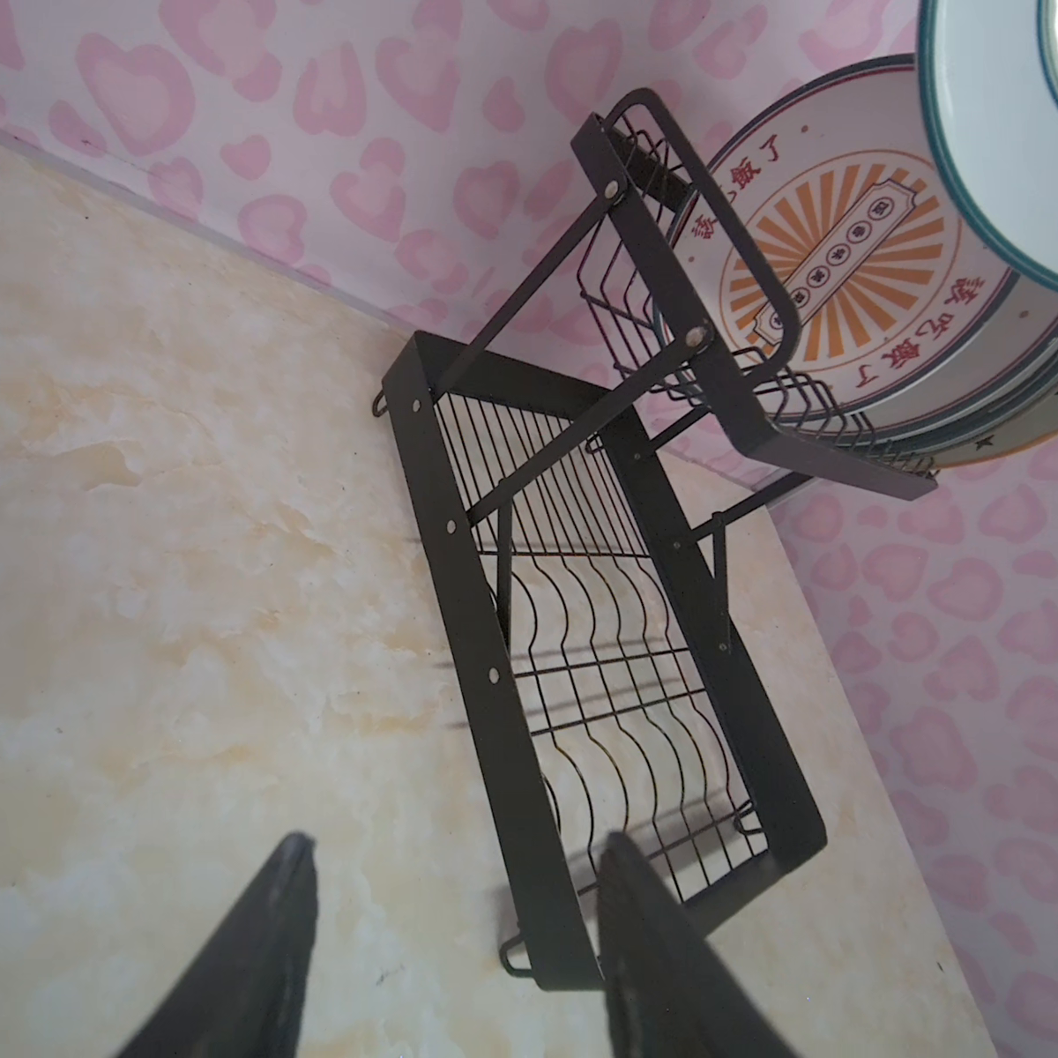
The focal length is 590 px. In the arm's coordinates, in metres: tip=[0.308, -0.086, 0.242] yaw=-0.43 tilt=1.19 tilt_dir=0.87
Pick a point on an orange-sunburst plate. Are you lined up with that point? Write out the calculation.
Orange-sunburst plate: pixel (846, 248)
Going straight down, the gripper lands at: (133, 958)
Gap right in the picture: about 0.211 m
Gap up in the picture: about 0.282 m
Picture right, in the arm's axes = (cos(yaw), sin(yaw)) = (cos(-0.43), sin(-0.43)) = (0.909, -0.417)
Picture up, in the arm's axes = (-sin(yaw), cos(yaw)) = (0.417, 0.909)
Move = gap right * picture right + gap up * picture up = 0.211 * (0.909, -0.417) + 0.282 * (0.417, 0.909) = (0.309, 0.168) m
Goal = tip + move = (0.308, -0.086) + (0.309, 0.168) = (0.617, 0.082) m
Distance to move = sqrt(0.309^2 + 0.168^2) = 0.352 m
Lined up (within 0.02 m)? 0.352 >= 0.02, so no
